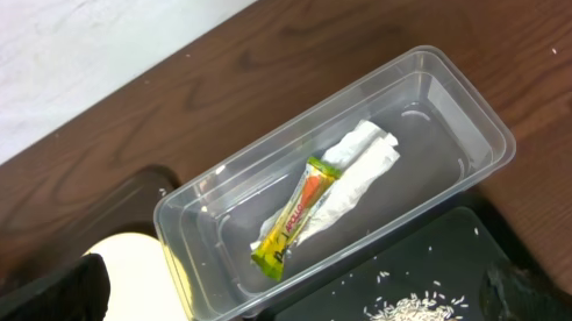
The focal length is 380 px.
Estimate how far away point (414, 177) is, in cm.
41.3
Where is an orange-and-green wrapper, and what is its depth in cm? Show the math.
Position in the image: (320, 176)
Edges: (263, 271), (324, 164)
Size in the image = sqrt((324 - 263)**2 + (271 - 164)**2) = 123 px
Actual size ~ 13.3 cm
Depth = focal length * actual size / size in the image = 380 * 13.3 / 123 = 41.1 cm
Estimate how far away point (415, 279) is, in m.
0.39
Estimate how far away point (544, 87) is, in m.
0.41
